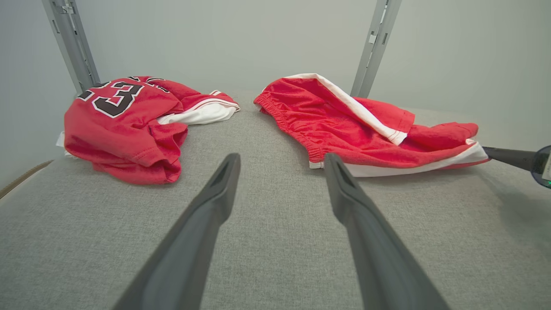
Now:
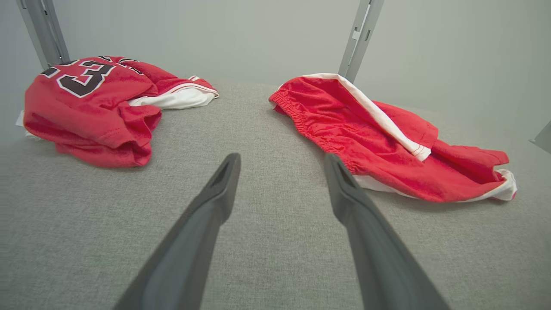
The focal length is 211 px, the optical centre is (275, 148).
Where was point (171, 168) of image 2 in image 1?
[199, 183]
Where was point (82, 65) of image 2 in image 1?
[113, 87]
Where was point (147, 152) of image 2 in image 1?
[177, 169]
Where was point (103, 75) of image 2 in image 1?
[133, 96]
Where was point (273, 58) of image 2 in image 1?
[290, 66]
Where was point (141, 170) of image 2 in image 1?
[172, 187]
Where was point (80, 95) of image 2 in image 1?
[113, 116]
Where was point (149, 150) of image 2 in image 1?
[178, 167]
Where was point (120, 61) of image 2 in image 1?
[148, 80]
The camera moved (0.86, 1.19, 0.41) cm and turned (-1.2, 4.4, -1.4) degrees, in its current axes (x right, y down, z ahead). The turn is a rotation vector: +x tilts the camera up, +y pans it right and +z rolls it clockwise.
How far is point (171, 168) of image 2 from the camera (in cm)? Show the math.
In image 1: (199, 183)
Lens distortion: small
With the camera's turn undone = (199, 183) rotated by (1.2, -4.4, 1.4) degrees = (180, 177)
Parallax in x = 180 - 171 = 9 px, too small to triangulate
Depth by eye: about 23.3 cm
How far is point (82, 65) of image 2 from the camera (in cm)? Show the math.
In image 1: (113, 87)
Lens distortion: too large to triangulate
Depth by eye: about 28.1 cm
